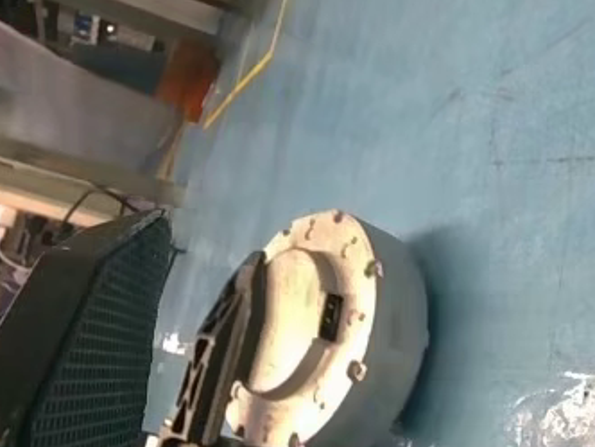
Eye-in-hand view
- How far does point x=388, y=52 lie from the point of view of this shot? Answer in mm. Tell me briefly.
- Looking through the camera, point x=388, y=52 is about 419 millimetres away.
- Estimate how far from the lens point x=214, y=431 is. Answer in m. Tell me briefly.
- Point x=214, y=431 has a depth from the camera of 0.284 metres.
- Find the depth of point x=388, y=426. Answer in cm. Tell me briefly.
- The distance from the camera to point x=388, y=426 is 28.0 centimetres.
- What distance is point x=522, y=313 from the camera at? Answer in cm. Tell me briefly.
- From where the picture was taken, point x=522, y=313 is about 23.5 centimetres away.
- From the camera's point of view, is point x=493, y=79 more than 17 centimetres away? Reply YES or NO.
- YES
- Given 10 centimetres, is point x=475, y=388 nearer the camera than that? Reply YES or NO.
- NO
